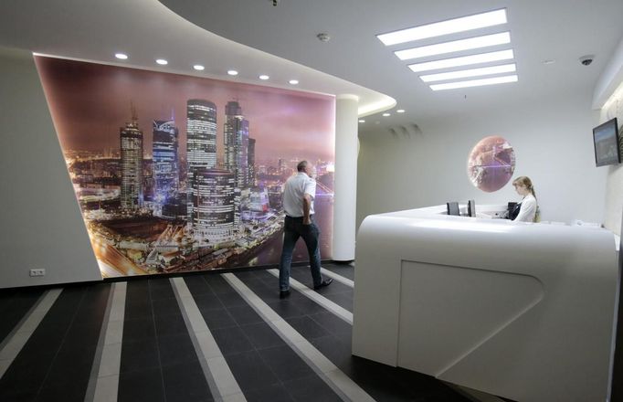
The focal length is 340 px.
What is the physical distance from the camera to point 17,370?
2650mm

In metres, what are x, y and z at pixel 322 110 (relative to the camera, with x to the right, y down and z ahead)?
(0.21, -1.69, 6.36)

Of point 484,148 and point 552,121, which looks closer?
point 552,121

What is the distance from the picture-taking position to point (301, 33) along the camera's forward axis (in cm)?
326

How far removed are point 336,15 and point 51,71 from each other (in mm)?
4050

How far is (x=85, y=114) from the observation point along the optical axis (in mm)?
4762

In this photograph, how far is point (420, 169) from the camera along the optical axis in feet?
29.0

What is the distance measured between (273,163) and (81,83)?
2962 millimetres

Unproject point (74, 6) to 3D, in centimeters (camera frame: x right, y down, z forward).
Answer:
(-213, -175, 308)

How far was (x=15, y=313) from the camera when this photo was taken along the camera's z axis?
12.4ft

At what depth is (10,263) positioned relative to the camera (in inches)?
175

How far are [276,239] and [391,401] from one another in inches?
157

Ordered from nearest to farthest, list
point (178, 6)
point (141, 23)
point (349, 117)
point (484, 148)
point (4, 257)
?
point (178, 6) → point (141, 23) → point (4, 257) → point (349, 117) → point (484, 148)

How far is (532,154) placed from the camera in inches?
264

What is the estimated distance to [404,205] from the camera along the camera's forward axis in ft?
30.8

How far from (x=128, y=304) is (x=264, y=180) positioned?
109 inches

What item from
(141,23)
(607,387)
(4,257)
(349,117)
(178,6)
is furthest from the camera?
(349,117)

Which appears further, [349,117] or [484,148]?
[484,148]

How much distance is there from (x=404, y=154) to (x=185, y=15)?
286 inches

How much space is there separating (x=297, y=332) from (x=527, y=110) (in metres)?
6.20

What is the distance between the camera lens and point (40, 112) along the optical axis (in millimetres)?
4465

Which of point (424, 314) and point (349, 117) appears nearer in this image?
point (424, 314)

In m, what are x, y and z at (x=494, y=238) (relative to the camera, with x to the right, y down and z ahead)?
(1.28, 0.26, 2.39)
